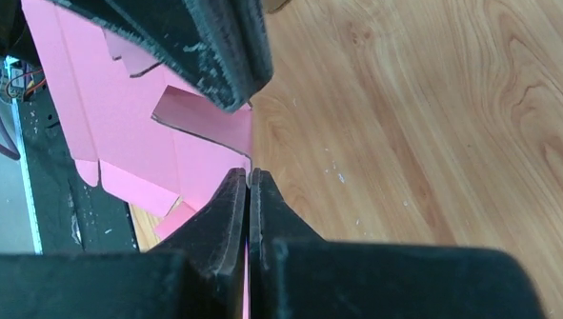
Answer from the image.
What distance separates the spot at pixel (18,291) from the camera? -> roughly 1.2 in
Estimate depth: the spot at pixel (441,97). -> roughly 13.1 in
For this image, determine the depth of the spot at pixel (47,166). -> roughly 17.5 in
For this image, determine the depth of the spot at pixel (425,307). -> roughly 1.3 in
